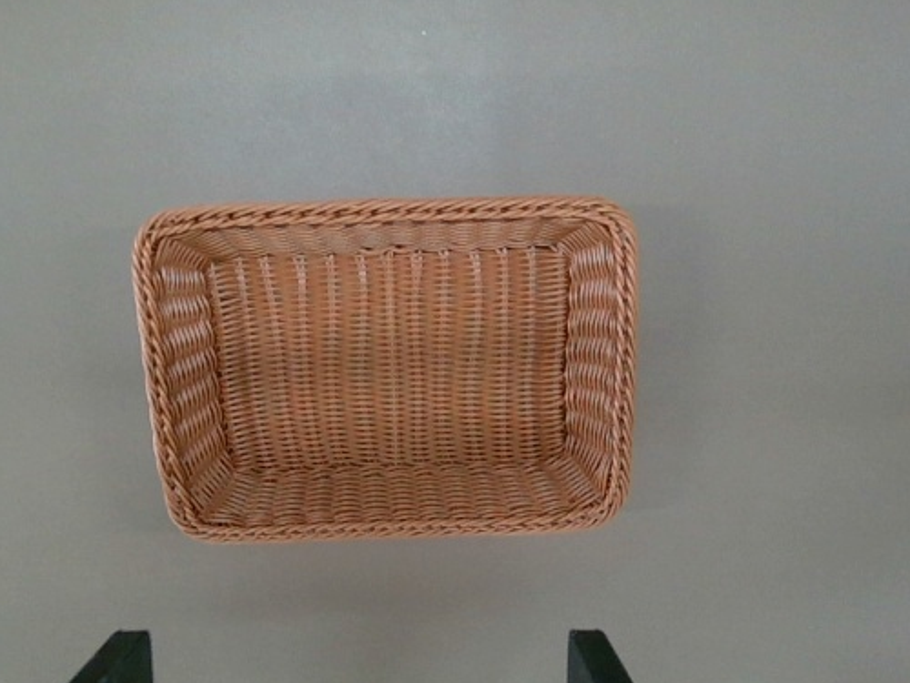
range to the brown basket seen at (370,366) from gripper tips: 0.39 meters
